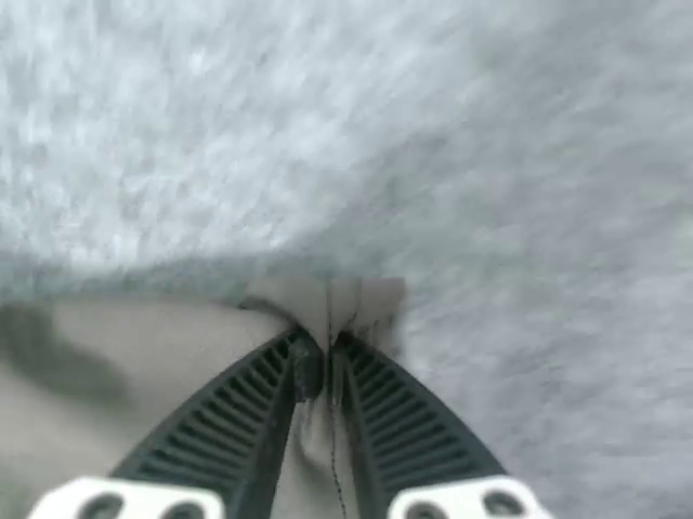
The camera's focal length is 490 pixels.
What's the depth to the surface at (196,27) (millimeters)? 126 millimeters
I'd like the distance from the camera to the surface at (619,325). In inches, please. 5.9 inches
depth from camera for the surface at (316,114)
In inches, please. 5.2 inches
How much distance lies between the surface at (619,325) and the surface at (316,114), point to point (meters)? 0.110 meters
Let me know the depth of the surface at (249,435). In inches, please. 3.6 inches
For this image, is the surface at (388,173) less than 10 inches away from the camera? Yep
